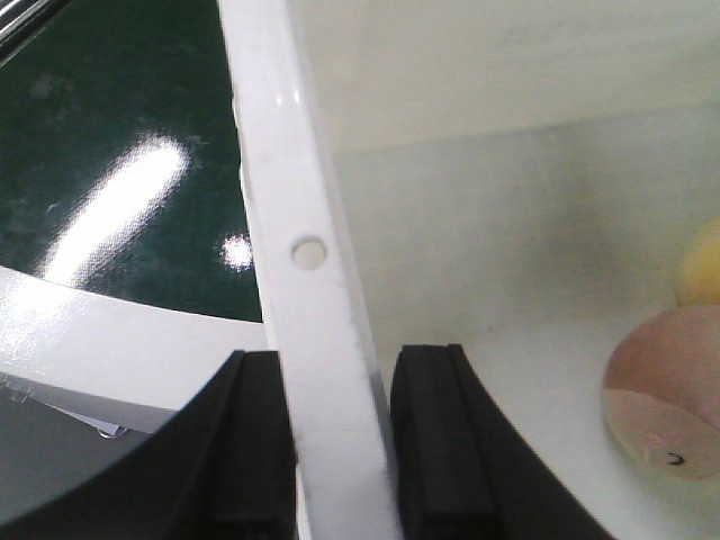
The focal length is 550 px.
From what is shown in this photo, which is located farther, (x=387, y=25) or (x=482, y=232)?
(x=482, y=232)

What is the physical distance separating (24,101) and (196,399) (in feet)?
1.55

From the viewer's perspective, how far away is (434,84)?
0.980ft

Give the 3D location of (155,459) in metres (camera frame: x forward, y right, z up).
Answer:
(0.075, -0.026, -0.029)

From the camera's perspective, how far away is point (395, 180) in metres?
0.35

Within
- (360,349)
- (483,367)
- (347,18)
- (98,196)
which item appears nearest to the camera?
(360,349)

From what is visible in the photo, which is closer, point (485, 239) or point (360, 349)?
point (360, 349)

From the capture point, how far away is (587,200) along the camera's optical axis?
0.36m

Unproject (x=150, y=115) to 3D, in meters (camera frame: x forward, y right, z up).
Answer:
(0.471, -0.166, 0.110)

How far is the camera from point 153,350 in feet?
1.11

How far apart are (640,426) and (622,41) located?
20.2 cm

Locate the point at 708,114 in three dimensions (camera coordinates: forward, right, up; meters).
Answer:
(0.390, 0.253, 0.091)

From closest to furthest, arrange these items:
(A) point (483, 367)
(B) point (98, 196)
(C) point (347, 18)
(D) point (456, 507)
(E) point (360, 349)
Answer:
(D) point (456, 507), (E) point (360, 349), (C) point (347, 18), (A) point (483, 367), (B) point (98, 196)

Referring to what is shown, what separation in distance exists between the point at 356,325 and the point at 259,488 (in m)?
0.03

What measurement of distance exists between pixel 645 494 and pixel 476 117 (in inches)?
9.03

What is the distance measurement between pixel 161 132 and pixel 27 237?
13.2 centimetres

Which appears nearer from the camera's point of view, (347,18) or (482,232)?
(347,18)

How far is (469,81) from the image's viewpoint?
0.30 m

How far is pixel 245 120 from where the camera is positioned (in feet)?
0.34

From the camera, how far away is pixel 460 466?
77 millimetres

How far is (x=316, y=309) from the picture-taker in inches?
3.73

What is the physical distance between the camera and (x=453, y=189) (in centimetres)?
35.1

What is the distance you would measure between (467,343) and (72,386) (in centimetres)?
23.9
